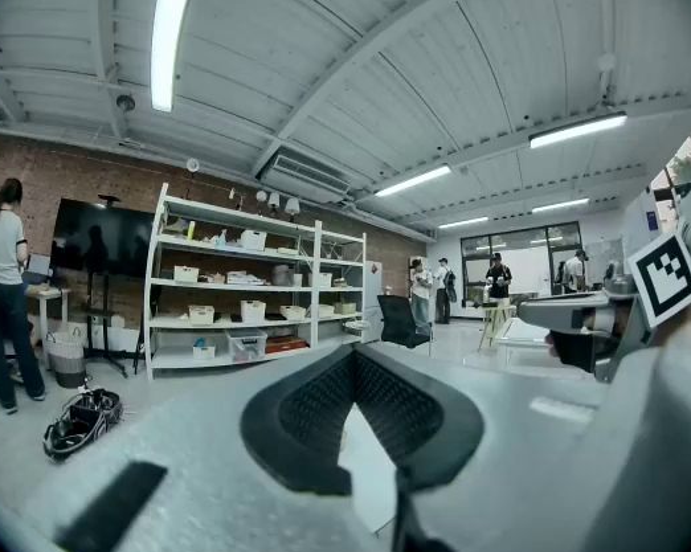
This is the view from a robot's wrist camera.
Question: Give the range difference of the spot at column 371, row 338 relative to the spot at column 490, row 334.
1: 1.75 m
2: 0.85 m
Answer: 2

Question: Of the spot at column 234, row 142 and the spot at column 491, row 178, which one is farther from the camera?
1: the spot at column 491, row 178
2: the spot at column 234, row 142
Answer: 1

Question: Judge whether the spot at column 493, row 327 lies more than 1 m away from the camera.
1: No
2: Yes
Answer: 2

